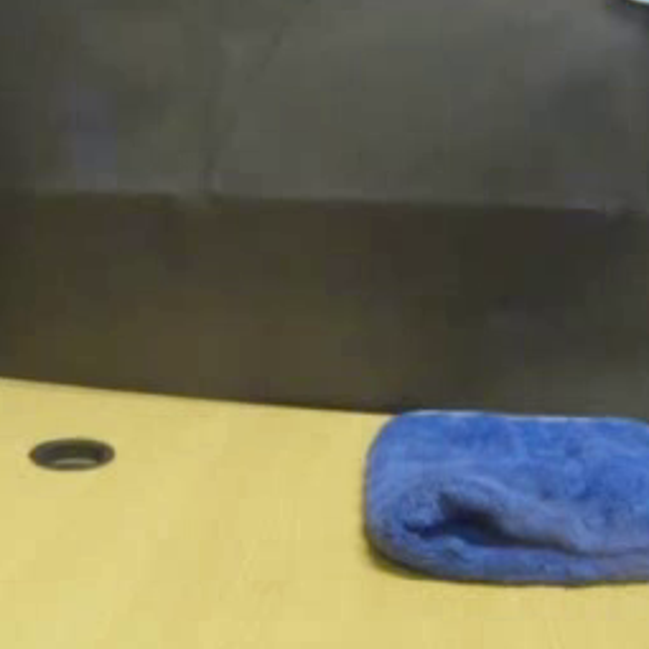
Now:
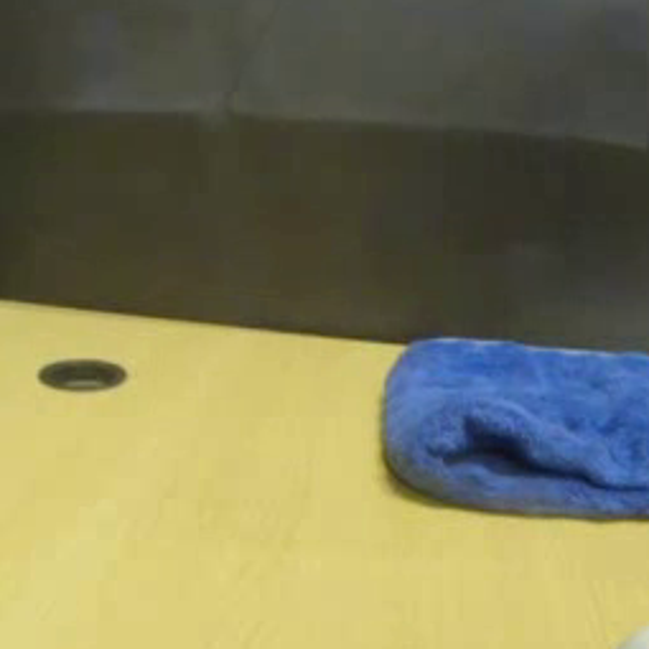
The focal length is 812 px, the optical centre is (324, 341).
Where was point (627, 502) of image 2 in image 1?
[599, 568]
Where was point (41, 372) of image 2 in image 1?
[32, 452]
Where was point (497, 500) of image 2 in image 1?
[473, 571]
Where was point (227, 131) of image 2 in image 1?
[206, 207]
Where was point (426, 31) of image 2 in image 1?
[397, 104]
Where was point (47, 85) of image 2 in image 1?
[29, 164]
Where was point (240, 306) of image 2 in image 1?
[224, 378]
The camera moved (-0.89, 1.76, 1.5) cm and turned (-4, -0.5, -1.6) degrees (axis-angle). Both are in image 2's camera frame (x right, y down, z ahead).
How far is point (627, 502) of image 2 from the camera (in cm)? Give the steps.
In image 1: (599, 568)
Lens distortion: too large to triangulate
Depth by eye ≈ 38.2 cm
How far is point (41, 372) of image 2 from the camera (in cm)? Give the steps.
In image 1: (32, 452)
Lens distortion: too large to triangulate
Depth by eye ≈ 52.5 cm
